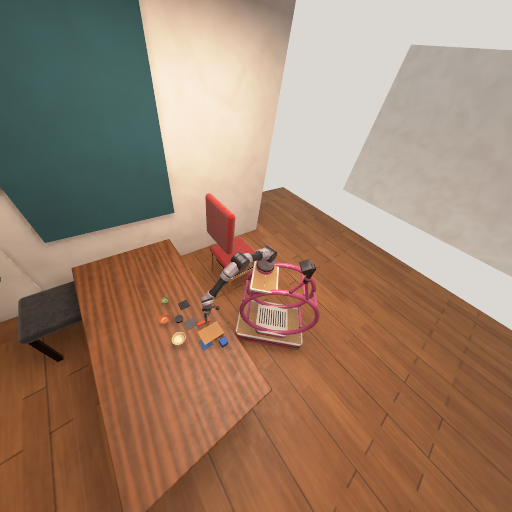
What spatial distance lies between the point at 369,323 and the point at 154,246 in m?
3.072

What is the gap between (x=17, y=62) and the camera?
4.147 ft

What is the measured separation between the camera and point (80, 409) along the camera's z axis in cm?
173.6

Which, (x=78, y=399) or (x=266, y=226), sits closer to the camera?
(x=78, y=399)

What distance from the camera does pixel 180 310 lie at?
1744mm

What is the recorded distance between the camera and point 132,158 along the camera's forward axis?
6.438 feet

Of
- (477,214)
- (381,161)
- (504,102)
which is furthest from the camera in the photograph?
(381,161)

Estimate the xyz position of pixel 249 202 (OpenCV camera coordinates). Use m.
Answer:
(-0.116, -0.951, 3.455)

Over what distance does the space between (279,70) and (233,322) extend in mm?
3180

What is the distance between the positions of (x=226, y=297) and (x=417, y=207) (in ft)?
17.625

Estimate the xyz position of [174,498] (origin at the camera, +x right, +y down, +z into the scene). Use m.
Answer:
(-0.613, 1.824, 1.462)

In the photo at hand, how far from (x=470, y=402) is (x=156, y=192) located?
14.426 ft

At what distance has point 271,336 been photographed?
2254mm

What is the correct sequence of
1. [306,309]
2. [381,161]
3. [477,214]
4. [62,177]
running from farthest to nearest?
[381,161] > [477,214] > [306,309] > [62,177]

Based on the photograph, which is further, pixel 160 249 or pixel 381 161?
pixel 381 161

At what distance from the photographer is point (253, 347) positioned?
91.95 inches

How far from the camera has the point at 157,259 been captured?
2129mm

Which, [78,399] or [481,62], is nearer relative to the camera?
[78,399]

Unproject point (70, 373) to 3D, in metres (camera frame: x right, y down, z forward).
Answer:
(-1.822, 1.154, 1.909)

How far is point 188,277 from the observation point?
2.016m

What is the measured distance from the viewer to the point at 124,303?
171.6 cm

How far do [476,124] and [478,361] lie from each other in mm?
4368

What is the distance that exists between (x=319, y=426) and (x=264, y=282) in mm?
1516
